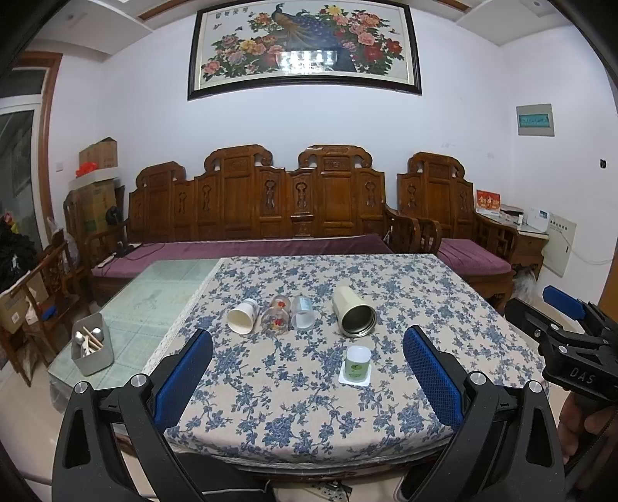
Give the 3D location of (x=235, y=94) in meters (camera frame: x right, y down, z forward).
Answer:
(-0.551, -1.265, 1.394)

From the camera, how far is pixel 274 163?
159.9cm

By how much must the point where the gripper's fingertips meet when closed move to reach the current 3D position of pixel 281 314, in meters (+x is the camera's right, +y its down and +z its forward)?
(-0.067, 0.091, 0.432)

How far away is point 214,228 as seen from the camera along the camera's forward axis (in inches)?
65.19

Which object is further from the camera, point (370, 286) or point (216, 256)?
point (216, 256)

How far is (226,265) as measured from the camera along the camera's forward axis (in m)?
0.946

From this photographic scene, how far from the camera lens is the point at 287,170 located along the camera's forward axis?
161.1 centimetres

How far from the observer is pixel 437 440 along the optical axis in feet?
0.987

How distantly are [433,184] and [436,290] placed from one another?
1205 millimetres

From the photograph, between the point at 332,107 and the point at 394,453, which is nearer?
the point at 394,453

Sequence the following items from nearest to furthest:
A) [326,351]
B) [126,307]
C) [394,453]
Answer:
[394,453], [326,351], [126,307]

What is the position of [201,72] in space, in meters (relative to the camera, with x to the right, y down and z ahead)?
(-0.850, -1.505, 1.281)

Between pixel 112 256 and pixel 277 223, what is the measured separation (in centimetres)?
131.3

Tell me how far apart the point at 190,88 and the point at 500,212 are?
2777mm

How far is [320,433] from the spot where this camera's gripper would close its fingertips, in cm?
31.4

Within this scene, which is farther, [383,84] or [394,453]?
[383,84]

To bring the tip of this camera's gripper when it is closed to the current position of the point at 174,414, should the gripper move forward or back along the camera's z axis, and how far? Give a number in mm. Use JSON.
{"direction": "back", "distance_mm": 64}

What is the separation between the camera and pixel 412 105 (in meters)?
1.400

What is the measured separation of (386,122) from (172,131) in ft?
5.508

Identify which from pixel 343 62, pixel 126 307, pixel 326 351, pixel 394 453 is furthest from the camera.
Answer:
pixel 343 62

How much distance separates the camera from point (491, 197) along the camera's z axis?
1.527 metres

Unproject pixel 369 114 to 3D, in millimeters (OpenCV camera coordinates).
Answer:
(443, -1084, 1452)

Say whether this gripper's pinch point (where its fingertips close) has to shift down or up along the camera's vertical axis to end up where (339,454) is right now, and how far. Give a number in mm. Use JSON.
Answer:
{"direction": "down", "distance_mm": 285}

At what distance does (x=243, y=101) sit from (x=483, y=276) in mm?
1994

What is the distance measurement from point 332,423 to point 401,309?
41.0 centimetres

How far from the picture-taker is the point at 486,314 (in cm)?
58.1

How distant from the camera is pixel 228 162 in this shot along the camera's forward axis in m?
1.562
